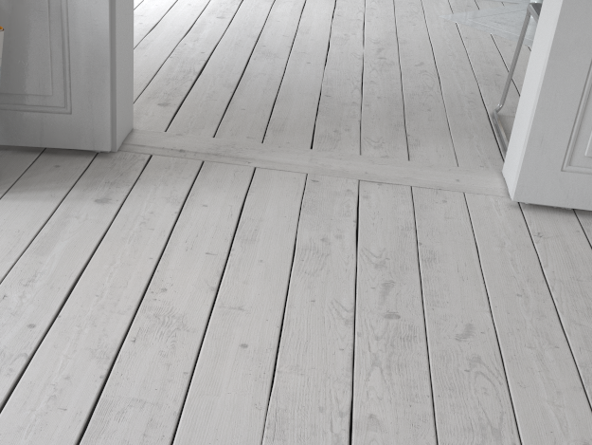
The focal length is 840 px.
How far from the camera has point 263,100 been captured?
3.39 m

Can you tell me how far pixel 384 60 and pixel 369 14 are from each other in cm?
85

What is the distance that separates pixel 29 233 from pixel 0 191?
28 centimetres

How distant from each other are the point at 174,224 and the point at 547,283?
3.44 feet

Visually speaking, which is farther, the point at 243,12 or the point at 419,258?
the point at 243,12

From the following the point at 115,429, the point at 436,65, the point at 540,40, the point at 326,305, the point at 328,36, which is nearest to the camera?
the point at 115,429

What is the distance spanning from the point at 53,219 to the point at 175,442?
96 cm

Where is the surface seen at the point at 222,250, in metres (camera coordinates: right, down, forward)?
(-0.20, 0.08, 2.29)

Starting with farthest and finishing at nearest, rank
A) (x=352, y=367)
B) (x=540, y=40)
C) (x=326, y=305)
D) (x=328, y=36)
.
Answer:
(x=328, y=36), (x=540, y=40), (x=326, y=305), (x=352, y=367)

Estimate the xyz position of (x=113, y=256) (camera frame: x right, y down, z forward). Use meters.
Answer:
(-0.48, 0.09, 2.20)

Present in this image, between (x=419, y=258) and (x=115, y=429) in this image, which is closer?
(x=115, y=429)

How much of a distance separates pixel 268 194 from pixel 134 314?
2.53ft

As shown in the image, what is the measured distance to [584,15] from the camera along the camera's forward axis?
2.42 metres

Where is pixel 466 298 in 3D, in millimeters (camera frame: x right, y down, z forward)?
(441, 197, 2193)

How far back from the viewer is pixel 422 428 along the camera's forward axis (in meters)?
1.72

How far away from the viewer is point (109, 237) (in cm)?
228

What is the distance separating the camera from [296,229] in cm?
244

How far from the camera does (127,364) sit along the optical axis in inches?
71.2

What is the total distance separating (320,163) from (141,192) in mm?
644

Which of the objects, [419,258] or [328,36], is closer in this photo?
[419,258]

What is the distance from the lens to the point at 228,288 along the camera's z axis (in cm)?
212

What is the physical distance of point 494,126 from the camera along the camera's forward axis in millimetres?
3363

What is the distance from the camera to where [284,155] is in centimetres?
290
